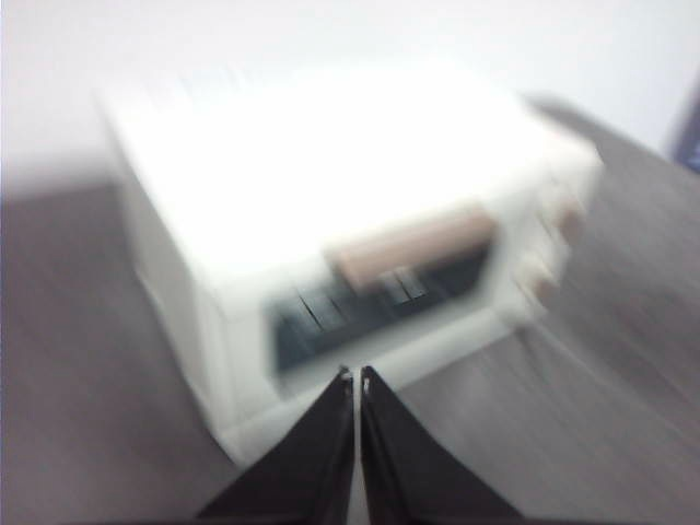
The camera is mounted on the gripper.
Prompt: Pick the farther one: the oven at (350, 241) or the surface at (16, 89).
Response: the surface at (16, 89)

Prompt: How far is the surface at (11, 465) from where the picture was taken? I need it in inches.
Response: ~15.1 in

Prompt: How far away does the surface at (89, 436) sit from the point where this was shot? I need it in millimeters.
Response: ~409 mm

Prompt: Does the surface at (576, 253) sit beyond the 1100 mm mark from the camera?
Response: no

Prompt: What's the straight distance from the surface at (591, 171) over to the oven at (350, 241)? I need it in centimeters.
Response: ~25.0 cm

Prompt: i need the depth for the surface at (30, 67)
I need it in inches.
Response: ~23.0 in

